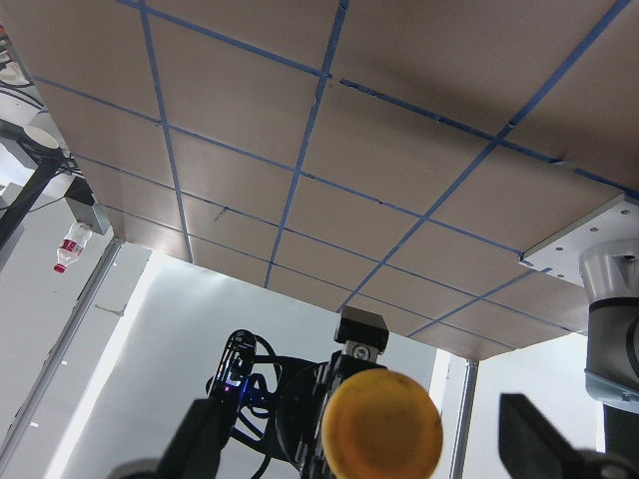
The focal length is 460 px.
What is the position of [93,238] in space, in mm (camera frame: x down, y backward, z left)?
(-6, -1647, 809)

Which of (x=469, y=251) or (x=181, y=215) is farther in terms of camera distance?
(x=181, y=215)

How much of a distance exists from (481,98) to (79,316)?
3.922 ft

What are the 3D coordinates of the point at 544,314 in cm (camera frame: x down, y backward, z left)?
(17.1, -105.4, -50.6)

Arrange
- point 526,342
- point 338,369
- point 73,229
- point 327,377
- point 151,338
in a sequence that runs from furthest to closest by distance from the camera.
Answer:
point 151,338 → point 73,229 → point 526,342 → point 327,377 → point 338,369

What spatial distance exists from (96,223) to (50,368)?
41.9 cm

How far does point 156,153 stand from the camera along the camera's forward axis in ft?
2.886

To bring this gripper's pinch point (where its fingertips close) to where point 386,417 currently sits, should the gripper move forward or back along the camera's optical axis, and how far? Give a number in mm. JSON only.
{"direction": "forward", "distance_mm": 26}

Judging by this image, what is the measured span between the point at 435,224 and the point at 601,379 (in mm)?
346

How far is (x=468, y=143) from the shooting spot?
2.047 ft

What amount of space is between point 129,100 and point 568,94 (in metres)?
0.634

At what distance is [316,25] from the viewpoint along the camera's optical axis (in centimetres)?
52.2

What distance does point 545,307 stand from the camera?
40.10 inches

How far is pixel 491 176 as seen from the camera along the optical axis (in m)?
0.670

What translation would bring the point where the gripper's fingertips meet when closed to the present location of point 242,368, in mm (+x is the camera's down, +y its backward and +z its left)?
(40, -192, 72)

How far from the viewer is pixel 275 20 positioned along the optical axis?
0.532 metres

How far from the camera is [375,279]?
45.03 inches

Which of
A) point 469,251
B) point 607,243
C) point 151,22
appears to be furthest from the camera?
point 469,251

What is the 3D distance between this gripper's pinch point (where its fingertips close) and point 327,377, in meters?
0.162

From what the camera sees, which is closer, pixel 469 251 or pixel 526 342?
pixel 469 251

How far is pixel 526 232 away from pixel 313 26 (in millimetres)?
488

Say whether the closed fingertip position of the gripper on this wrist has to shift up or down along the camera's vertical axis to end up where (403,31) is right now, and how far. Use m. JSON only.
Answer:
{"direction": "up", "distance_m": 0.281}

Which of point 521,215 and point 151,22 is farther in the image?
point 521,215

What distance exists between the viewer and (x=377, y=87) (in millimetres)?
579

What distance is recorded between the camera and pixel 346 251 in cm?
104.3

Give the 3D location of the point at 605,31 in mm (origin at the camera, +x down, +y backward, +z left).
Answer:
(-197, -435, -268)

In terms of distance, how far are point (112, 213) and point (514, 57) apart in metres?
1.065
